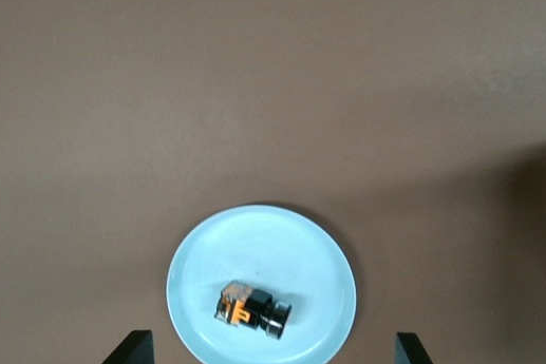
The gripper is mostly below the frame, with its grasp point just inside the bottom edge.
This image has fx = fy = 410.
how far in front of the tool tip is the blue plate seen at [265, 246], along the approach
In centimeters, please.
23.6
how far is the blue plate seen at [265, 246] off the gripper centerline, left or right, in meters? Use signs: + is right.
-0.024
